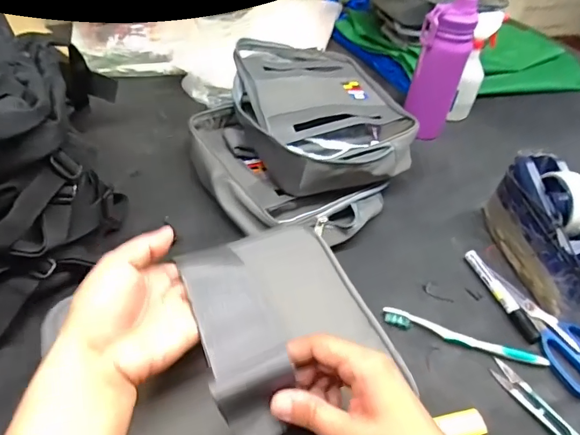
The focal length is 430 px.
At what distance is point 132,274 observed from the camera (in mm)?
278

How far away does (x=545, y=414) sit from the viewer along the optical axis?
0.426 metres

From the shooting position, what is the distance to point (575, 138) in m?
1.007

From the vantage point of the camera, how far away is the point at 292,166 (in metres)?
0.559

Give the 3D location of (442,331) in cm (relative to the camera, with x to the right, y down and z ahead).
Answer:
(17.3, 13.0, 48.4)

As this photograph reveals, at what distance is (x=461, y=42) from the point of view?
2.171ft

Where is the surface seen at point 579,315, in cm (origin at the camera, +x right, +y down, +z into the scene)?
(33.7, 11.4, 49.7)

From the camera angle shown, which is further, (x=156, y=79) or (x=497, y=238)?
(x=156, y=79)

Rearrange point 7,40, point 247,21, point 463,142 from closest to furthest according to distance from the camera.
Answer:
point 7,40, point 463,142, point 247,21

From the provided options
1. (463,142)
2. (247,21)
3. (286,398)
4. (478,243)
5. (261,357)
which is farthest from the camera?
(247,21)

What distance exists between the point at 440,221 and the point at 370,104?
0.676ft

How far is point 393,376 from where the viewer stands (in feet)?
0.865

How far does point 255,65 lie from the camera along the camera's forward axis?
0.656 meters

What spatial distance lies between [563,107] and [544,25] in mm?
796

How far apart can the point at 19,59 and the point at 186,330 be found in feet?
1.319

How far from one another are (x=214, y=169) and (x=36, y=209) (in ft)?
0.769

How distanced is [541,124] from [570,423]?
855 millimetres

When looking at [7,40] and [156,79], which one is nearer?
[7,40]

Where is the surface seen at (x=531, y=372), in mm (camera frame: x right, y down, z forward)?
(261, 168, 461)

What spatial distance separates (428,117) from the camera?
75.2 centimetres

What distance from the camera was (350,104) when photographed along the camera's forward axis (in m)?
0.655

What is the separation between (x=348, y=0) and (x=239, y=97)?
79.9cm

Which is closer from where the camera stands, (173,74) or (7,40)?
(7,40)
